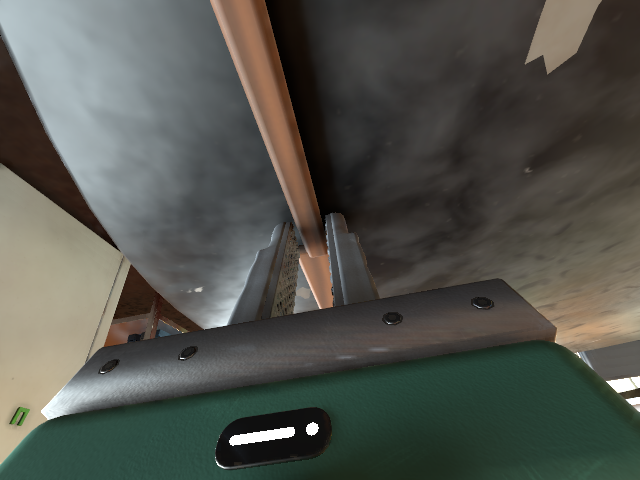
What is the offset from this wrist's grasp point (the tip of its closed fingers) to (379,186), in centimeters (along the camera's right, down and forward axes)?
(4.0, -2.8, -2.0)

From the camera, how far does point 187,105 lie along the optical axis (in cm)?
11.7

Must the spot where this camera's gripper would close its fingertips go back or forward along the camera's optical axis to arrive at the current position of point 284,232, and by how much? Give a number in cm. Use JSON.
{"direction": "back", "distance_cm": 2.0}

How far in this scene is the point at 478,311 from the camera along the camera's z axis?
6.4cm

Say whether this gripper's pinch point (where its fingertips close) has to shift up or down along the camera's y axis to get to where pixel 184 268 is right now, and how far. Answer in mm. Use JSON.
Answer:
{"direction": "down", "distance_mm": 24}

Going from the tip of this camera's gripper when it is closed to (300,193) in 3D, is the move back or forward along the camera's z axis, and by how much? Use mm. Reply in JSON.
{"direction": "back", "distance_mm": 36}

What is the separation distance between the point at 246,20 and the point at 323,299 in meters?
0.21

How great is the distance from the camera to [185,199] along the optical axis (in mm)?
157

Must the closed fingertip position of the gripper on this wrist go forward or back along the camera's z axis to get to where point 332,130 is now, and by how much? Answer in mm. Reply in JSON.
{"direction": "back", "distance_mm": 52}

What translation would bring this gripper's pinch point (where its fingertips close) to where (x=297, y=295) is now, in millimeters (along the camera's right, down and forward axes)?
(-16, 55, 80)

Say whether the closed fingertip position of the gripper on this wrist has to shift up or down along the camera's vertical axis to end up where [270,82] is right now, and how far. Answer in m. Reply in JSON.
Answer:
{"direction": "up", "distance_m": 0.054}

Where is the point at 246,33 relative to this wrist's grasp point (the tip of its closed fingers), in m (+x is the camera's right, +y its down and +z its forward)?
(-0.018, -0.063, -0.094)

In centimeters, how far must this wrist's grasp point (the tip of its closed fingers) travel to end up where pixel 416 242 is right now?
8.5

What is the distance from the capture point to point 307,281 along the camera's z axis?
247 millimetres

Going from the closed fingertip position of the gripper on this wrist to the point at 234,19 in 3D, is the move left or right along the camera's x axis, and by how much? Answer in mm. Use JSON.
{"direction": "left", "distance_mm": 21}

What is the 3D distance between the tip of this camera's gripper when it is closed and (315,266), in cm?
3.4

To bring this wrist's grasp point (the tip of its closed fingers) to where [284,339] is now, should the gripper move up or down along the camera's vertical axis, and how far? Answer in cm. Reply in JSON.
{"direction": "down", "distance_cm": 2.7}

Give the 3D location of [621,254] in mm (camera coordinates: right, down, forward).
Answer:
(288, 14, 274)
